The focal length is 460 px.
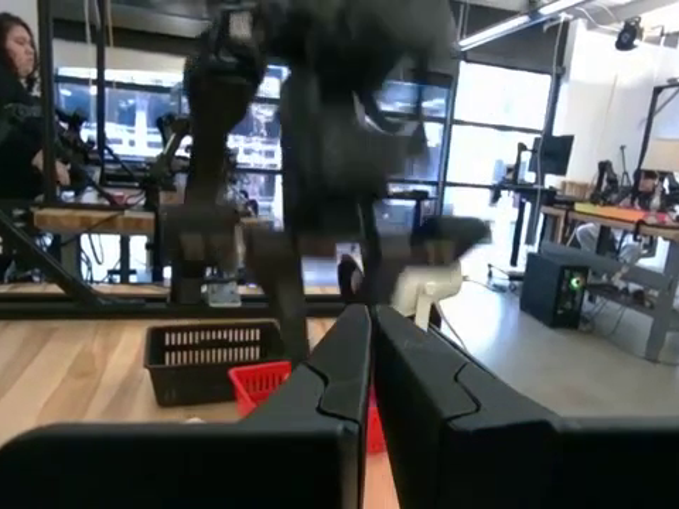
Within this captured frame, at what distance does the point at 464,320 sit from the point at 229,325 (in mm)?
2880

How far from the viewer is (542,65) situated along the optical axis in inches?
185.98

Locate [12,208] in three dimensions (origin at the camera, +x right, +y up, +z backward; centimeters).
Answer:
(-114.9, 16.1, -158.9)

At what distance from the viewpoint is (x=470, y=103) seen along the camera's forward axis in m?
4.752

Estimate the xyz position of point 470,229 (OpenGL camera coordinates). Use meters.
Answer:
(0.084, 0.016, -0.299)

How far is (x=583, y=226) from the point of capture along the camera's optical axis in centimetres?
360.7

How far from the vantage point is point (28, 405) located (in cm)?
46.0

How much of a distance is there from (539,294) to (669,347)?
0.818 m

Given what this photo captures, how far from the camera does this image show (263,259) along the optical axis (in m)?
0.260

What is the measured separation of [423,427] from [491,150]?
202.20 inches

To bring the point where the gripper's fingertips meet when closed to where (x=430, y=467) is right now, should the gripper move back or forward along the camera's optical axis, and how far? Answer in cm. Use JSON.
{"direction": "back", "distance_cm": 4.3}

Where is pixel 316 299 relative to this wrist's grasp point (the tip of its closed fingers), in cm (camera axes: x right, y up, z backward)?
(-5.1, -6.0, -70.6)

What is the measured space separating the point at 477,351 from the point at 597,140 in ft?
9.512

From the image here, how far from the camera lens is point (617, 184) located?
3373 millimetres

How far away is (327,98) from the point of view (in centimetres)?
27.8

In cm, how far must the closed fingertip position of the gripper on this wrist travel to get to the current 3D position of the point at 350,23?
20.9

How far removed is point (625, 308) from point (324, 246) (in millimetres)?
3554

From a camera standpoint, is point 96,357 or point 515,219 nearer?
point 96,357

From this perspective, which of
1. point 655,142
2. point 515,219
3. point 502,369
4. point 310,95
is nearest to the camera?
point 310,95

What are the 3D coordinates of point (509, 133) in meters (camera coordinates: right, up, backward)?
(1.777, 1.265, -4.820)

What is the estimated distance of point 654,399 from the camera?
7.618 feet

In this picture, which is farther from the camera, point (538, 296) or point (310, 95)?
point (538, 296)

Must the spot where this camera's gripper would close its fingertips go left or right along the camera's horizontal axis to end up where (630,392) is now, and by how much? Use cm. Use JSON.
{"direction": "right", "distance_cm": 147.9}

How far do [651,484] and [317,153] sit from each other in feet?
0.816

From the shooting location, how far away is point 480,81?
4.714 metres

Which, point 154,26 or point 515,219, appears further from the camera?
point 515,219

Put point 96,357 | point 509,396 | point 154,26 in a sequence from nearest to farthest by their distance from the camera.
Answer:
point 509,396, point 96,357, point 154,26
